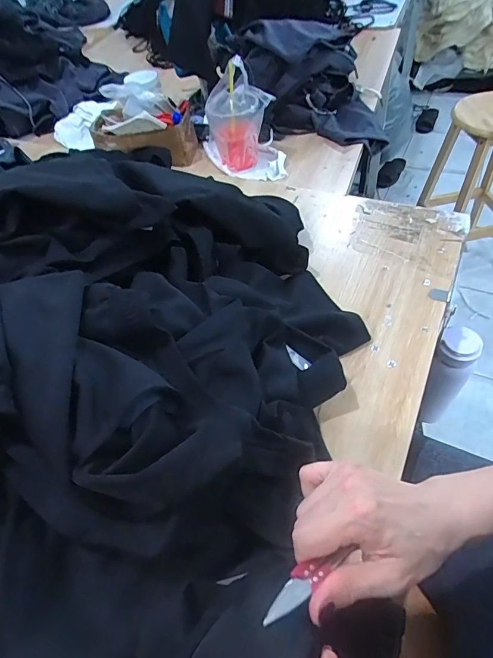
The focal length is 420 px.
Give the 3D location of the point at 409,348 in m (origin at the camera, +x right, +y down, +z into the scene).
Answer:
(0.223, 0.027, 0.569)

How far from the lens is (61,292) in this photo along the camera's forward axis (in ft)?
1.286

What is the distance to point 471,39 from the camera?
1.959 meters

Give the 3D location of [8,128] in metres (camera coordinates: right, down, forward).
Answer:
(-0.649, -0.547, 1.135)

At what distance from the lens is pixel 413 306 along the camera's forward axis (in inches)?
24.04

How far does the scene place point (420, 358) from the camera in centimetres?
55.5

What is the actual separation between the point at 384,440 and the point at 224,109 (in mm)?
750

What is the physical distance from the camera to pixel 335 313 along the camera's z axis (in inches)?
23.47

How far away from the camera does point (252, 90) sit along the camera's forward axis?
0.879 m

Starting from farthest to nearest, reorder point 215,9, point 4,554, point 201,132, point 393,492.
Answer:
point 201,132 > point 215,9 > point 4,554 > point 393,492

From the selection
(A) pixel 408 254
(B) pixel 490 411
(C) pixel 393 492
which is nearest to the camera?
(C) pixel 393 492

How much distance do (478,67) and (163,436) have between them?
8.497 ft

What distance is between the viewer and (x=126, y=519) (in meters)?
0.333

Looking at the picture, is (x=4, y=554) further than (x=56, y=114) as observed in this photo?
No

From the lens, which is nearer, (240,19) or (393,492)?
(393,492)

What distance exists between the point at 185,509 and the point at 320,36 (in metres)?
1.028

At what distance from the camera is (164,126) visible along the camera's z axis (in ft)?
3.010

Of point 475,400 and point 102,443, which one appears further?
point 475,400

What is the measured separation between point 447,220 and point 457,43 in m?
1.942

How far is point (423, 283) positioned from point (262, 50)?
0.727 m

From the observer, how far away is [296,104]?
3.351 ft

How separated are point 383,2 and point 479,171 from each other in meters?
0.657

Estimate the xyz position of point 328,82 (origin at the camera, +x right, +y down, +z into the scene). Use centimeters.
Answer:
(19.8, -59.6, 100.6)
